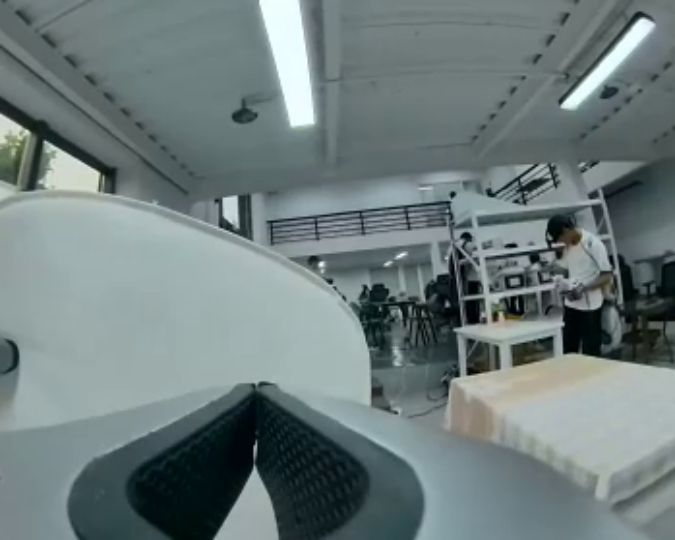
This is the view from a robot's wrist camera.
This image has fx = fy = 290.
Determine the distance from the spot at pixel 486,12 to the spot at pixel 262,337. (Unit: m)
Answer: 2.54m.
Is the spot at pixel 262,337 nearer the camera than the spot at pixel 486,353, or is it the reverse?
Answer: The spot at pixel 262,337.
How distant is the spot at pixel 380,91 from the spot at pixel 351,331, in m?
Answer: 2.70m.
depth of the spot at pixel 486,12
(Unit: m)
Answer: 1.58m.
